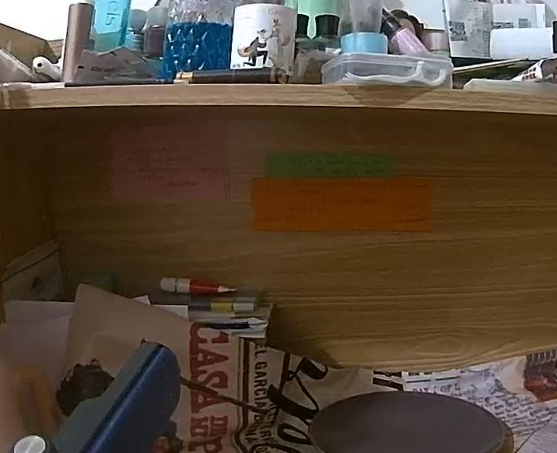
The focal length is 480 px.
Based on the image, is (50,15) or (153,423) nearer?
(153,423)

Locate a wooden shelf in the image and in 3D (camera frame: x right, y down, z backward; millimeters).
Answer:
(362, 96), at (56, -88, -312)

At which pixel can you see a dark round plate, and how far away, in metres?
(408, 436), 0.447 metres

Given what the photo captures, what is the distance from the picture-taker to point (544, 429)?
0.42 meters

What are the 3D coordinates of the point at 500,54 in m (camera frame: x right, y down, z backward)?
(0.187, -0.150, -0.361)

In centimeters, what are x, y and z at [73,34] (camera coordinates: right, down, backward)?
(-18.1, -15.6, -35.6)

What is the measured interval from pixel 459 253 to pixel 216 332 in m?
0.30

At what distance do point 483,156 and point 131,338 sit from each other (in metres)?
0.44

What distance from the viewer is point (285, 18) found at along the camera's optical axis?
34.2 cm

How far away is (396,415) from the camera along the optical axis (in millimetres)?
493

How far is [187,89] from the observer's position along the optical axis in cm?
32.3

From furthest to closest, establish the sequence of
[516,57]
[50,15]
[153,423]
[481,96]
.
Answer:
[50,15] > [516,57] > [481,96] > [153,423]

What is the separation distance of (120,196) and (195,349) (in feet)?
0.72

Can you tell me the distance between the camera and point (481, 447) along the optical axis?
0.39m

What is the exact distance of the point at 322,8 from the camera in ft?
1.41

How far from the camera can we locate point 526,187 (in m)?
0.53

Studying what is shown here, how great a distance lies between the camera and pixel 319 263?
21.96 inches

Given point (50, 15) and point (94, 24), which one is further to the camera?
point (50, 15)

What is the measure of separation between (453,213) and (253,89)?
32.4 centimetres
